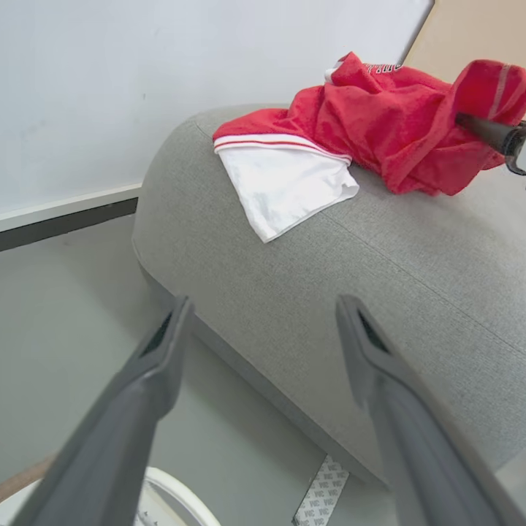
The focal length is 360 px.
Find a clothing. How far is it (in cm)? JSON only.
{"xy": [373, 119], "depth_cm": 37.7}
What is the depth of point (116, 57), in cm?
55.2
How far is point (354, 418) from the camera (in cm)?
41.5
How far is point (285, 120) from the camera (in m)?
0.420
